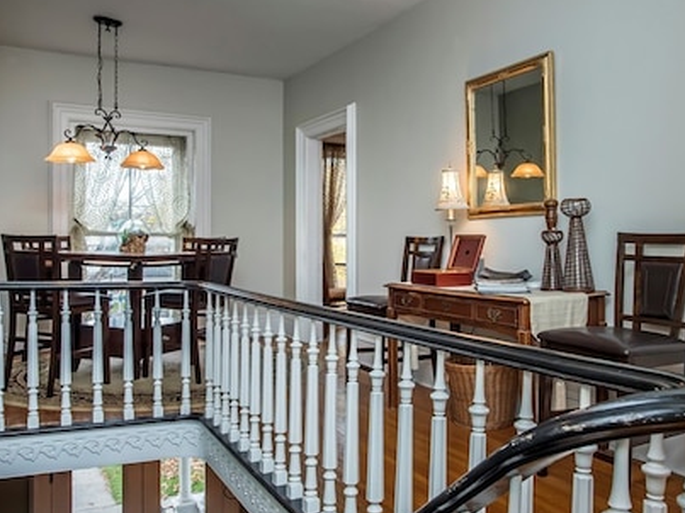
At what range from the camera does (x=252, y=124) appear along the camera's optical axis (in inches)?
251

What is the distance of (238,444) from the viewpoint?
2.97 metres

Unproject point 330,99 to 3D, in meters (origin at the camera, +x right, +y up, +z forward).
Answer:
(-0.10, 1.39, 5.55)

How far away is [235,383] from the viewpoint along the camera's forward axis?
301cm

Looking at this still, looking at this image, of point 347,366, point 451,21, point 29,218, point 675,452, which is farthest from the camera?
point 29,218

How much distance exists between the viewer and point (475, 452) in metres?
1.39

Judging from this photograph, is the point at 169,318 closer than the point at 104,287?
No

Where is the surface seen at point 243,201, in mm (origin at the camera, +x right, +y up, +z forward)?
(-977, 554, 6330)

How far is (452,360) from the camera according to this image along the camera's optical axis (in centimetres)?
347

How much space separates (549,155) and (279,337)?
5.67ft

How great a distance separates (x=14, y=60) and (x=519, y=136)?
14.5 ft

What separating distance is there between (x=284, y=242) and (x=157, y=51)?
2134 millimetres

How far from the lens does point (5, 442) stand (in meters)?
3.22

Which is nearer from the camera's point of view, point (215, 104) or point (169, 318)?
point (169, 318)

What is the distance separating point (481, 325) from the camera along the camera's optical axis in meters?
2.90

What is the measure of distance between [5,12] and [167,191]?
198 centimetres

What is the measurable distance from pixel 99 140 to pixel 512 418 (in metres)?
4.51

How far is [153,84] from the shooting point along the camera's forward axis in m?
5.96

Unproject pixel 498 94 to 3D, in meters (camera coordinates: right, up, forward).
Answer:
(0.90, 0.93, 3.56)

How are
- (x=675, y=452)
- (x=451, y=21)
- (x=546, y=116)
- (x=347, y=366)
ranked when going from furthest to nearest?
1. (x=451, y=21)
2. (x=546, y=116)
3. (x=675, y=452)
4. (x=347, y=366)

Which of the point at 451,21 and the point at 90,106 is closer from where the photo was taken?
the point at 451,21

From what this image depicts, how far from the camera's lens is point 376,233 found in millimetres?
4826

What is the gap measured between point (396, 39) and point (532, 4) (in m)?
1.41
